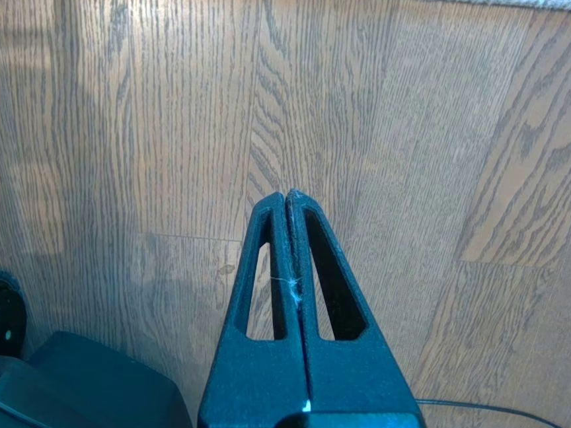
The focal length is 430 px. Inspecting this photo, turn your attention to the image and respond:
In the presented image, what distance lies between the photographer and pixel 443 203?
0.484 meters

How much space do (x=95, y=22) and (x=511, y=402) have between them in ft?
2.299

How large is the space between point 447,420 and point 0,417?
562mm

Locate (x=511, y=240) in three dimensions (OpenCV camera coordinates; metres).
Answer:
(0.257, 0.031, 0.506)

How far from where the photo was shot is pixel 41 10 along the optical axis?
39.1cm

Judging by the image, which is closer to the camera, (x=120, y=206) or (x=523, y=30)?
(x=523, y=30)

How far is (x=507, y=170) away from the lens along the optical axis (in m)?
0.473

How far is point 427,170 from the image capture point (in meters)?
0.468

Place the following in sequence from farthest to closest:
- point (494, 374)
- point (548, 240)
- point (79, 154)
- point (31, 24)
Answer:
point (494, 374), point (548, 240), point (79, 154), point (31, 24)

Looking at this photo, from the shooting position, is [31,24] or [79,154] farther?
[79,154]

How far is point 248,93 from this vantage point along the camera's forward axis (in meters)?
0.431

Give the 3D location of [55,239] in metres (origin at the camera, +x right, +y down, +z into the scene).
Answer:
(-0.276, 0.031, 0.488)

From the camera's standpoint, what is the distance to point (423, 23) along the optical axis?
1.349 feet

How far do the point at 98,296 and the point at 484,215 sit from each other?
18.54 inches

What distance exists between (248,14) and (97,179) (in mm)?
236

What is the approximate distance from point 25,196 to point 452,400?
2.008 feet

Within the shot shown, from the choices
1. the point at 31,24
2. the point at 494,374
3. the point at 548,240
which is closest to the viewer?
the point at 31,24

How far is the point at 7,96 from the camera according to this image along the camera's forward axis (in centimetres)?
42.1

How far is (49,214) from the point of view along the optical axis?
0.474 metres

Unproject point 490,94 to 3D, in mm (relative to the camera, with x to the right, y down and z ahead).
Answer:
(202, -118, 440)

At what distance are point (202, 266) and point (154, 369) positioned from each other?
154 millimetres

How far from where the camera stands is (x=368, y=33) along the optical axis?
413 millimetres

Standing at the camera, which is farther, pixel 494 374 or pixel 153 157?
pixel 494 374
